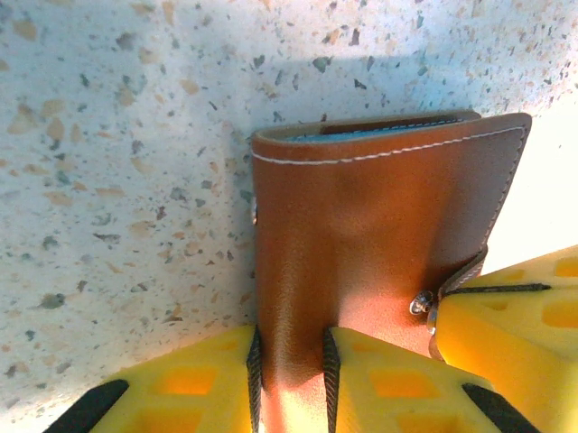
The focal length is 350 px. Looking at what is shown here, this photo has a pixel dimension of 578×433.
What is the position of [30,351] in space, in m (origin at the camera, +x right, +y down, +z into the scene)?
(-0.050, 0.026, 0.067)

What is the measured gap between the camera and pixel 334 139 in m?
0.078

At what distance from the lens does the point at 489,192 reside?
9.3 cm

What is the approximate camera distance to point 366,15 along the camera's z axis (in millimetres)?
76

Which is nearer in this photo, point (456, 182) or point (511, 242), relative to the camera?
point (456, 182)

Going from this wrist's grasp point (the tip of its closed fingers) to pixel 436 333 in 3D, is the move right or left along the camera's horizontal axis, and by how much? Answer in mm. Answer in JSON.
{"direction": "right", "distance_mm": 39}

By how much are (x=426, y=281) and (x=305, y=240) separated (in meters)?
0.048

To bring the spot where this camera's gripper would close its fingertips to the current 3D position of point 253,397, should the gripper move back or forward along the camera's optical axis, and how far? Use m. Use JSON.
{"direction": "back", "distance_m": 0.018}

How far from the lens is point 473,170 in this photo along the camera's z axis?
3.35 inches

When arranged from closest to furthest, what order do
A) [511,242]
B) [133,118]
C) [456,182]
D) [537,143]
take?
[133,118] < [456,182] < [537,143] < [511,242]

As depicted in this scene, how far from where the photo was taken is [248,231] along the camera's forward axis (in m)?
0.082

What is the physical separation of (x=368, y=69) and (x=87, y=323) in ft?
0.269

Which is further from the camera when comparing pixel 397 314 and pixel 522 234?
pixel 522 234

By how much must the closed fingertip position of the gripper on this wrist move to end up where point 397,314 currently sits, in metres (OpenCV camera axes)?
(0.029, -0.007, 0.004)

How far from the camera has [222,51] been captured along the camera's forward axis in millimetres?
63

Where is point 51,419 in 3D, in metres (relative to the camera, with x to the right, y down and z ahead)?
(-0.051, 0.044, 0.074)

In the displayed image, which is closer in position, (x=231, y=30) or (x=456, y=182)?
(x=231, y=30)

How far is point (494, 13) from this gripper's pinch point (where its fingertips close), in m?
0.105

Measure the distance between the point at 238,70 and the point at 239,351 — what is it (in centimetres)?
5.7

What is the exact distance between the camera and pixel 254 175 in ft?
0.221

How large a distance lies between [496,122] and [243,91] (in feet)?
0.193

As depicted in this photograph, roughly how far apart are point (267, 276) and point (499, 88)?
9.5cm

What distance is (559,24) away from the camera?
0.369 ft

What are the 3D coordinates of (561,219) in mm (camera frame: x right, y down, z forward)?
(140, 2, 179)

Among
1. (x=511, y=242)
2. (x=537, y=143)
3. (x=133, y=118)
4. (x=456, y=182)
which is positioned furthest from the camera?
(x=511, y=242)

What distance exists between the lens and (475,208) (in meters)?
0.093
